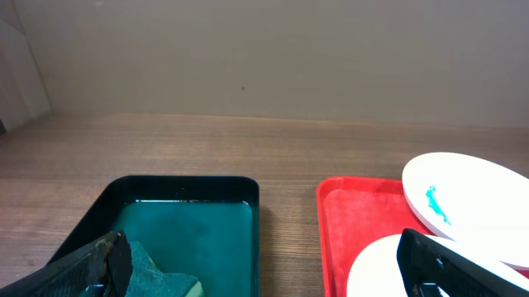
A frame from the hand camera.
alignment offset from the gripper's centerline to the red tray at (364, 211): Right: 13cm, down: 15cm
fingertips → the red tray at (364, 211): 29cm
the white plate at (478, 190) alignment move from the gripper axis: Right: 30cm, down: 15cm
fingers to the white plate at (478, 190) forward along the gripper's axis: 24cm
